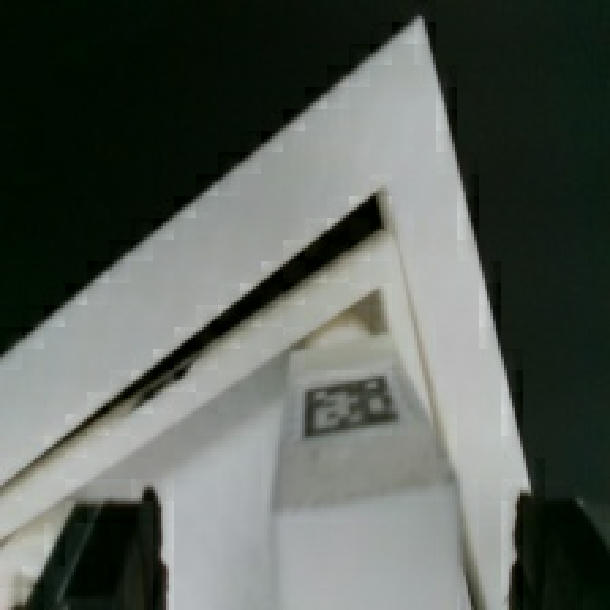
1. What's the camera depth reading for the spot at x=148, y=251? Use millimetres.
In camera coordinates, the spot at x=148, y=251 has a depth of 125 mm.
2. How far does the spot at x=9, y=151 lie from the point of view of this shot? Use millimetres.
From the lens, the spot at x=9, y=151 is about 150 mm away.
3. From the camera, how far is the spot at x=469, y=178? Use millimetres.
The spot at x=469, y=178 lies at roughly 148 mm from the camera.
4. From where the camera is, is the spot at x=434, y=153 the more distant one compared to the spot at x=336, y=450? (yes/no)
Yes.
5. How far apart, point to point, are the spot at x=469, y=178 and the spot at x=336, y=450? Use millimetres.
The distance of the spot at x=469, y=178 from the spot at x=336, y=450 is about 91 mm.
